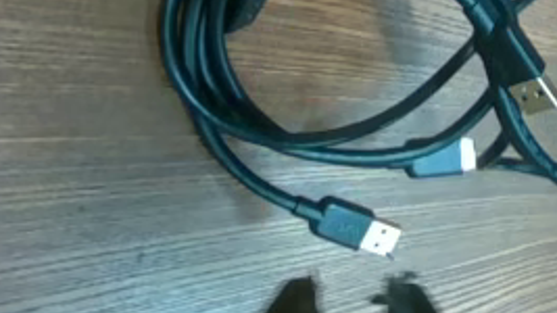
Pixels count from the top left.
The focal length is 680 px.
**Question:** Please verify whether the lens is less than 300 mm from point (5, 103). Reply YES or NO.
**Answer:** YES

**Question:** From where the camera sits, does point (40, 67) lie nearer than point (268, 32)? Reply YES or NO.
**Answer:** YES

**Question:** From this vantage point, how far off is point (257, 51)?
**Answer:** 232 mm or so.

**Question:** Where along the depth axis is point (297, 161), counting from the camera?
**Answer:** About 259 mm from the camera.

